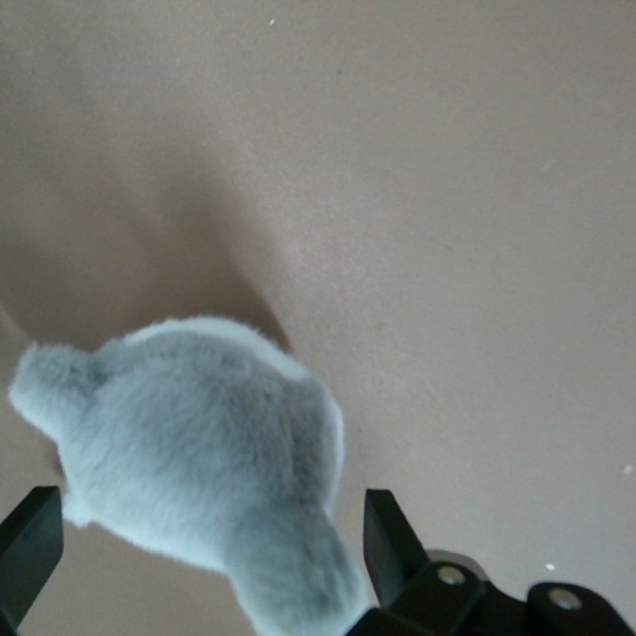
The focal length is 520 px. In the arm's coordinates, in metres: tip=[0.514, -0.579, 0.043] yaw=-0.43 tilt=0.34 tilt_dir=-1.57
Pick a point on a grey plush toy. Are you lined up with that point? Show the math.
Grey plush toy: pixel (198, 437)
Going straight down, the gripper lands at: (213, 517)
Gap right in the image ≈ -0.003 m
Gap up in the image ≈ 0.037 m
Image right, in the arm's axes = (cos(yaw), sin(yaw)) = (cos(-0.43), sin(-0.43)) = (0.909, -0.417)
Image up, in the arm's axes = (-sin(yaw), cos(yaw)) = (0.417, 0.909)
Move = gap right × image right + gap up × image up = -0.003 × (0.909, -0.417) + 0.037 × (0.417, 0.909) = (0.013, 0.035) m
Target = tip + move = (0.514, -0.579) + (0.013, 0.035) = (0.527, -0.544) m
Distance to move = √(0.013² + 0.035²) = 0.037 m
Lined up (within 0.02 m)? 0.037 ≥ 0.02, so no
